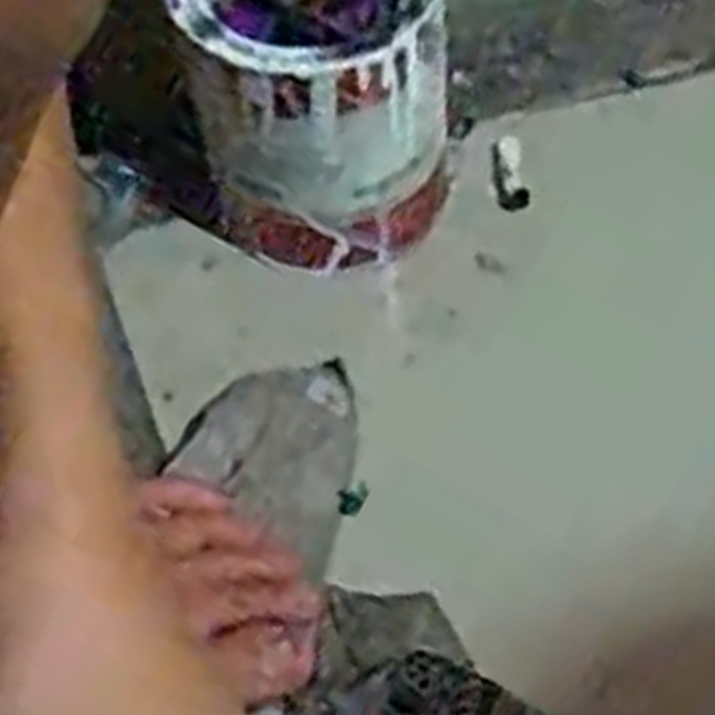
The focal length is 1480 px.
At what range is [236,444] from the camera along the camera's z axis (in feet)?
2.009

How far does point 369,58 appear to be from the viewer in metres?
0.562

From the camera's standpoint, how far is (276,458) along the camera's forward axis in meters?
0.612

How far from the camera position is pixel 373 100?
1.907 ft

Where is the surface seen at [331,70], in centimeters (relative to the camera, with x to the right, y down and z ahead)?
(-0.9, -10.8, 56.3)

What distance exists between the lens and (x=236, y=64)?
1.857 ft

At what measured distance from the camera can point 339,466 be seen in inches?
24.25

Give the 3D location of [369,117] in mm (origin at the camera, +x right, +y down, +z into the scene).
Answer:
(5, -94, 590)

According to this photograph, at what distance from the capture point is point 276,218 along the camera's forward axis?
2.135 feet

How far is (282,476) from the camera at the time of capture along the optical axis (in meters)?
0.610

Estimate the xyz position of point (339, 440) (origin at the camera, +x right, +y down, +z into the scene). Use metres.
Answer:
(-0.007, 0.035, 0.622)

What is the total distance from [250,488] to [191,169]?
0.139 metres

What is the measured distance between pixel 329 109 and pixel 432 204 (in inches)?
4.83

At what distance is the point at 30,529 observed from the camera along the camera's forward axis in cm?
34.1
